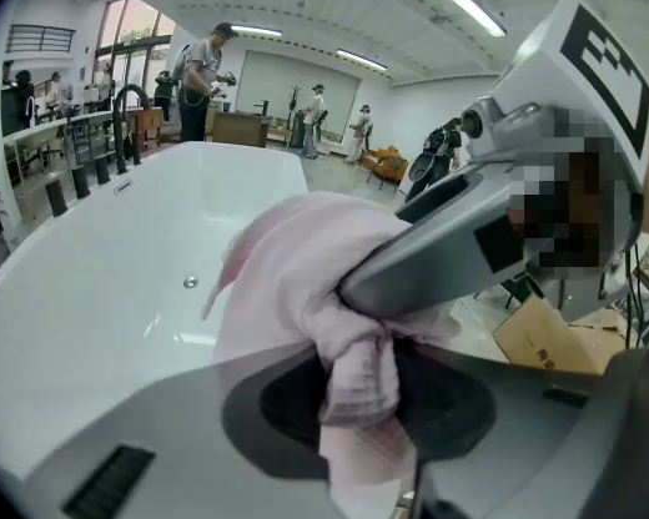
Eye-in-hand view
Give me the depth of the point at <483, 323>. Close to 102.8 cm.
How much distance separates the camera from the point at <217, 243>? 101.7 cm, roughly.
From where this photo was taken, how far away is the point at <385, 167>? The camera is 378.5 cm from the point at <385, 167>.
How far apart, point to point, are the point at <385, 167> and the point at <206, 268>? Roughly 407.8 cm in a straight line.
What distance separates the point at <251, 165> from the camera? 109.6 cm.
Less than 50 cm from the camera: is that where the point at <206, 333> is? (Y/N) N
